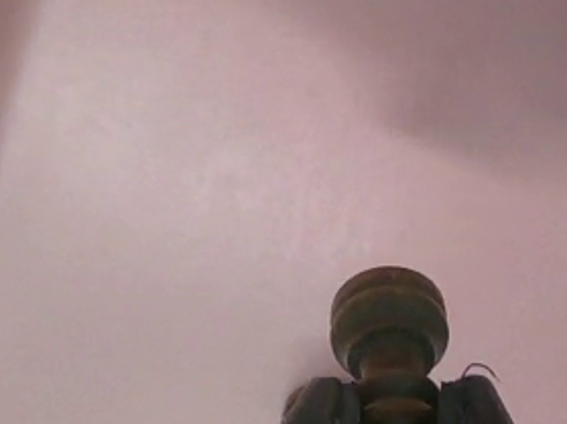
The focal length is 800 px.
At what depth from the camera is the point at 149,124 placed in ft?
0.455

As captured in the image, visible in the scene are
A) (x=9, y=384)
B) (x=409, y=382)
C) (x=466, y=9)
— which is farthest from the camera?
(x=9, y=384)

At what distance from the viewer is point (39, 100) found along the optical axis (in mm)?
139

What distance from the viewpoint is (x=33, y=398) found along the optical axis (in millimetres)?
172

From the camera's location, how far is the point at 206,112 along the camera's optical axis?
0.136 metres

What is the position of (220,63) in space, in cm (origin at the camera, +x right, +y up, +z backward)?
(-1.0, 2.4, -13.2)

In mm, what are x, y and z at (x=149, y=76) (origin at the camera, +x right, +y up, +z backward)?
(-22, 23, -134)

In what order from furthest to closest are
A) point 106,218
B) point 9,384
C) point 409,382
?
1. point 9,384
2. point 106,218
3. point 409,382

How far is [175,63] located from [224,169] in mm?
20

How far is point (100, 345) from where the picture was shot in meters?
0.163

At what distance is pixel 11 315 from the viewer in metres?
0.162

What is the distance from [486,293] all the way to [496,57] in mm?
46

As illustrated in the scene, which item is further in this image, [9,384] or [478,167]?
[9,384]

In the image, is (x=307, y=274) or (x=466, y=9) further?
(x=307, y=274)

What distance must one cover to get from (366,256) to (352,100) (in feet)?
0.101

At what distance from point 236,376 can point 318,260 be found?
0.032 meters

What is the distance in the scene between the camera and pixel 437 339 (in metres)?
0.102

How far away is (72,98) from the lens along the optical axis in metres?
0.138

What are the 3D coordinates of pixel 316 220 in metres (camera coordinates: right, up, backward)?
(0.006, -0.001, -0.144)

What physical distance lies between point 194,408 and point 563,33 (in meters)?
0.104

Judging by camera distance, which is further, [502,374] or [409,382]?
[502,374]

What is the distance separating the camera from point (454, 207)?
0.457 ft
